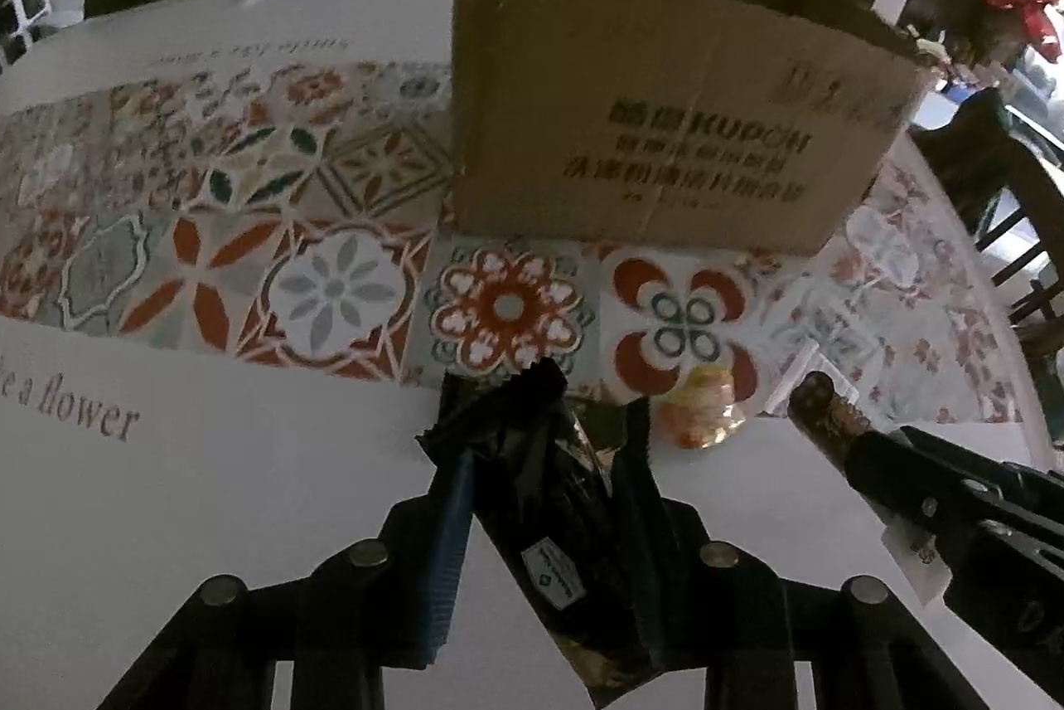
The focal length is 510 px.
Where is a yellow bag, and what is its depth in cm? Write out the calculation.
Location: (702, 415)
Opposite edges: (687, 376), (708, 447)
Apparent size = sqrt((708 - 687)^2 + (447 - 376)^2) = 74 px
Real size ≈ 3.3 cm
Distance = focal length * real size / apparent size = 510 * 3.3 / 74 = 22.7 cm
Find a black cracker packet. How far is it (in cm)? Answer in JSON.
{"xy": [548, 513], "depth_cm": 11.1}
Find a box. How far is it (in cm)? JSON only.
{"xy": [655, 98], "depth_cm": 19.6}
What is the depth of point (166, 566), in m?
0.158
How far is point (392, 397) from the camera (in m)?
0.217
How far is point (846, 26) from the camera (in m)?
0.232
